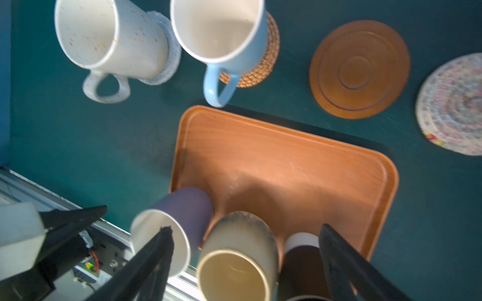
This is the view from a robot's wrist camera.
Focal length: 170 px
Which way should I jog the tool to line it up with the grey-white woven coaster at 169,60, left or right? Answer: left
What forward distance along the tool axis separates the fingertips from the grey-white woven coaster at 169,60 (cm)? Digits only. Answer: 23.2
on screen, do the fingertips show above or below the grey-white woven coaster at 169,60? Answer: below
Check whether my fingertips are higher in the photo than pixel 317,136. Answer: no
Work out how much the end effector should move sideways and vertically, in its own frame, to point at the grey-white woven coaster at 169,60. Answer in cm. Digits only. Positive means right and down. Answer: [-11.3, -7.1]
